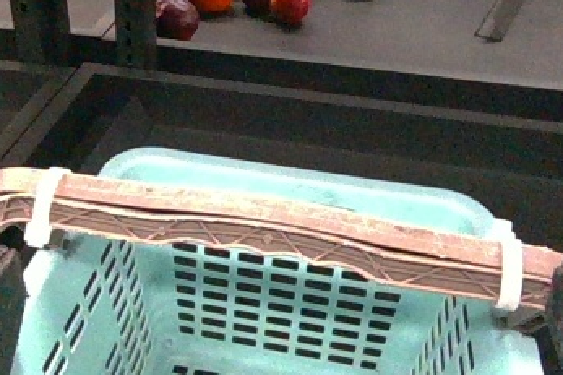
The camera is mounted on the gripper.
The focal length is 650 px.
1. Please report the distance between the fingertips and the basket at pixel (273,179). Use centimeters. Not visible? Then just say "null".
39 cm from the fingertips.
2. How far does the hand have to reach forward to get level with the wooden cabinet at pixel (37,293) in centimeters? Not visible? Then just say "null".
null
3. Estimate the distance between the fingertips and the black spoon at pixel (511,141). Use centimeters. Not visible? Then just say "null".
null
